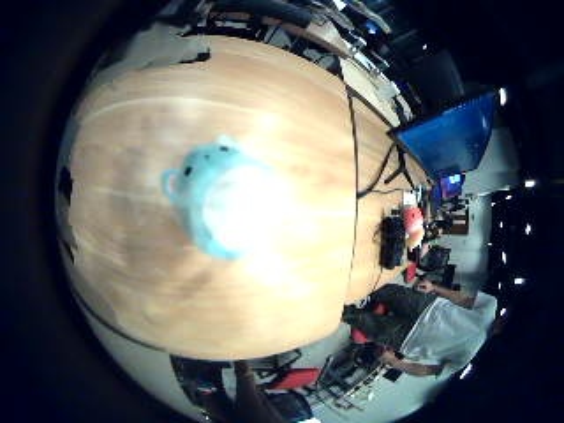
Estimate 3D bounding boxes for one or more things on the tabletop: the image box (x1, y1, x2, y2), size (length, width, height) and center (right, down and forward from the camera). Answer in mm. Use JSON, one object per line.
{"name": "light blue mug", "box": [160, 136, 270, 259], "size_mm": [108, 93, 89], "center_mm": [-69, -21, 135]}

